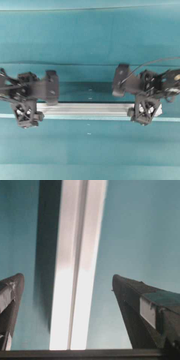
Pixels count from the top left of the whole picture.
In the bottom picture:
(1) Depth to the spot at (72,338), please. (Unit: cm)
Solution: 22.3 centimetres.
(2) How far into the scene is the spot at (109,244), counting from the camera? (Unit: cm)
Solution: 23.3 centimetres.
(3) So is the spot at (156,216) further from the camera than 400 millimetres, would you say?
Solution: No.
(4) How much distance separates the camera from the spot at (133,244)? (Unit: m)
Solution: 0.235 metres.
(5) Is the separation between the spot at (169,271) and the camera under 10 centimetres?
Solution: No.
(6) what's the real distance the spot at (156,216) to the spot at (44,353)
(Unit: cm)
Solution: 19.0 centimetres.
